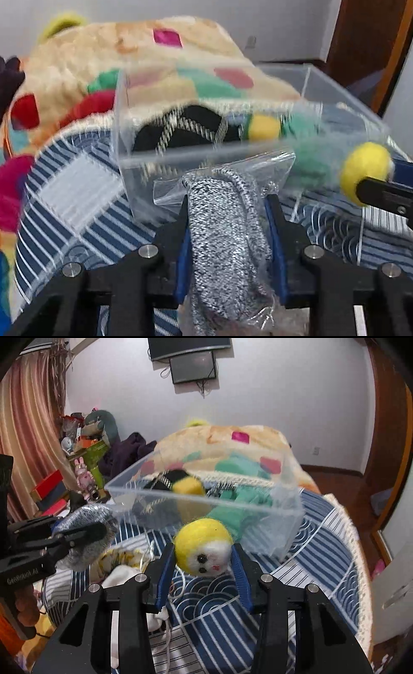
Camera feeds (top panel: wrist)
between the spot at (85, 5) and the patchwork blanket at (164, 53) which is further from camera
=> The spot at (85, 5), it's more distant.
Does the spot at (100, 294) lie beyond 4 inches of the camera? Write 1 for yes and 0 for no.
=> 0
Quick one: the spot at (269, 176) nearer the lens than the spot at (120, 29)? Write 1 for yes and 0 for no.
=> 1
